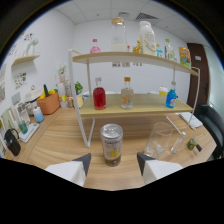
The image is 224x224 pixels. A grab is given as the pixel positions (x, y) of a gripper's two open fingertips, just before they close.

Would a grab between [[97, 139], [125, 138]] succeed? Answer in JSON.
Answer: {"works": true}

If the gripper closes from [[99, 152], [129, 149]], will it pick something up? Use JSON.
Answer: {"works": false, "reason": "slips"}

